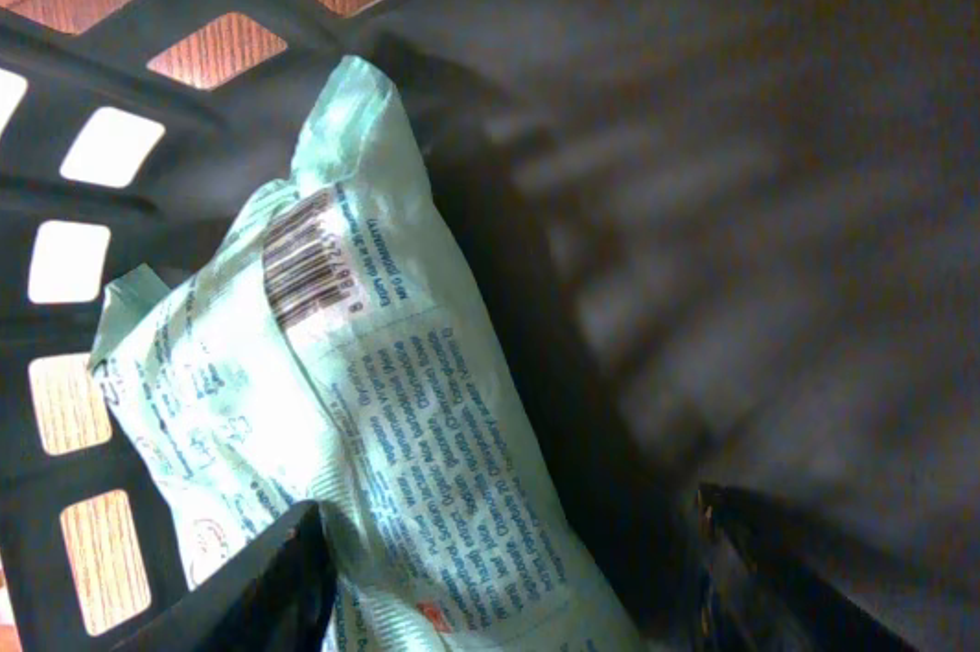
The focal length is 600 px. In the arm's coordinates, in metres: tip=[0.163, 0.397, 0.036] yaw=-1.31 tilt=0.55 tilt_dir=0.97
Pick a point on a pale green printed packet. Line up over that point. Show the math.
Pale green printed packet: pixel (304, 382)
Going straight down, the gripper lands at: (487, 532)
Error right in the picture ≈ -0.022 m
Error up in the picture ≈ 0.025 m
Picture right, in the arm's axes = (cos(yaw), sin(yaw)) = (cos(-1.31), sin(-1.31)) = (0.258, -0.966)
Picture up, in the arm's axes = (-sin(yaw), cos(yaw)) = (0.966, 0.258)
Move = error right × picture right + error up × picture up = -0.022 × (0.258, -0.966) + 0.025 × (0.966, 0.258) = (0.018, 0.028) m
New position = tip + move = (0.163, 0.397) + (0.018, 0.028) = (0.181, 0.425) m
Distance to move = √(0.018² + 0.028²) = 0.033 m
Lined up before moving (within 0.02 m)? 0.033 ≥ 0.02, so no
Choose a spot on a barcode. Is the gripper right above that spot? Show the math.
Barcode: pixel (310, 284)
Going straight down, the gripper lands at: (487, 532)
Error right in the picture ≈ -0.023 m
Error up in the picture ≈ 0.039 m
Picture right, in the arm's axes = (cos(yaw), sin(yaw)) = (cos(-1.31), sin(-1.31)) = (0.258, -0.966)
Picture up, in the arm's axes = (-sin(yaw), cos(yaw)) = (0.966, 0.258)
Move = error right × picture right + error up × picture up = -0.023 × (0.258, -0.966) + 0.039 × (0.966, 0.258) = (0.032, 0.032) m
New position = tip + move = (0.163, 0.397) + (0.032, 0.032) = (0.195, 0.429) m
Distance to move = √(0.032² + 0.032²) = 0.045 m
Lined up (within 0.02 m)? 0.045 ≥ 0.02, so no
